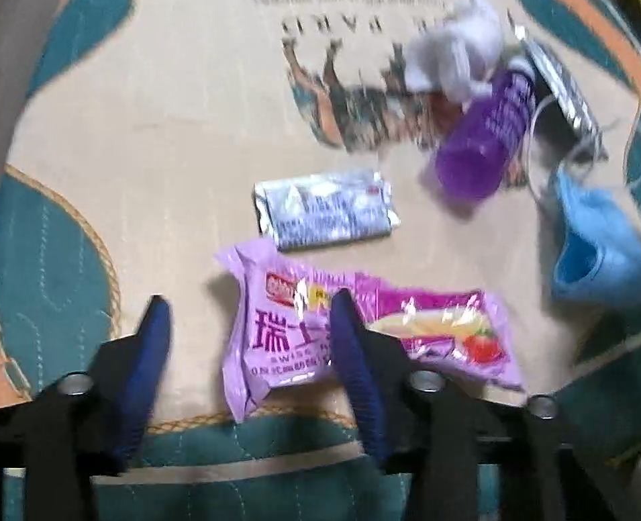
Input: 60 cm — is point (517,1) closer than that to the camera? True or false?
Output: True.
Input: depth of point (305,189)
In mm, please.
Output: Approx. 171 mm.
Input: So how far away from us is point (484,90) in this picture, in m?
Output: Approx. 0.174 m.
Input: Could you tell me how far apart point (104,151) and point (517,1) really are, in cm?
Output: Approx. 32.0 cm.
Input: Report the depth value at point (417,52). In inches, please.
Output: Approx. 7.9 in.
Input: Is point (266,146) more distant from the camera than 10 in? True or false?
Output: False.
